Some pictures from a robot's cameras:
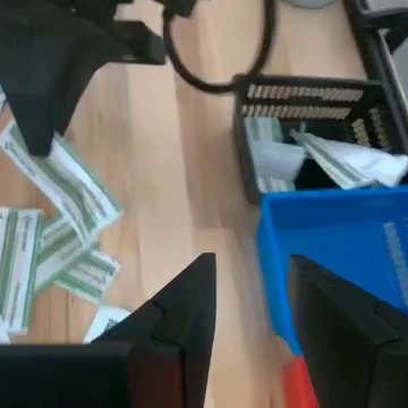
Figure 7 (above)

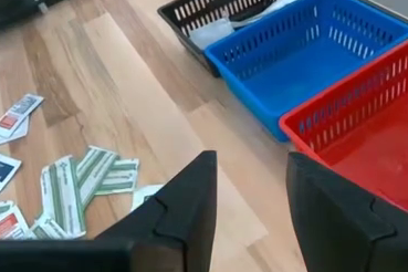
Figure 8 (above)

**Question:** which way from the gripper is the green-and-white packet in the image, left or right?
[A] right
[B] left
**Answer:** [B]

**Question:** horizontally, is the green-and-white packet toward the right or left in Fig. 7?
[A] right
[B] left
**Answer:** [B]

